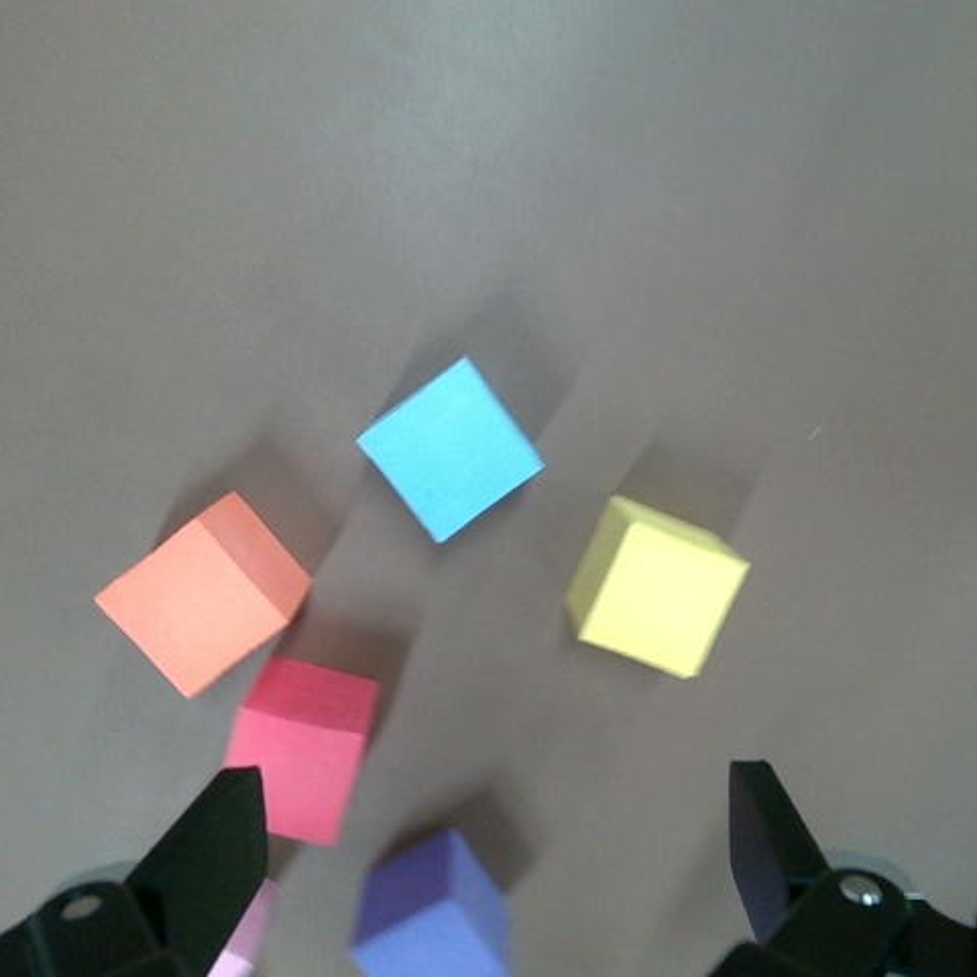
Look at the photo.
In the camera image, which side of the yellow block near (656,585), left or right, is the one nearer the gripper?
left
With the camera looking straight north, which compass direction, east or west, leads from the blue block near (452,452) toward the orange block near (222,585)?
west
A card covers exactly one half of the image, left or right. Which half must it be if the yellow block near (656,585) is showing?
left
An arrow drawn on the photo from the red block near (304,721) to the blue block near (452,452) points which way horizontally, left or right?
right
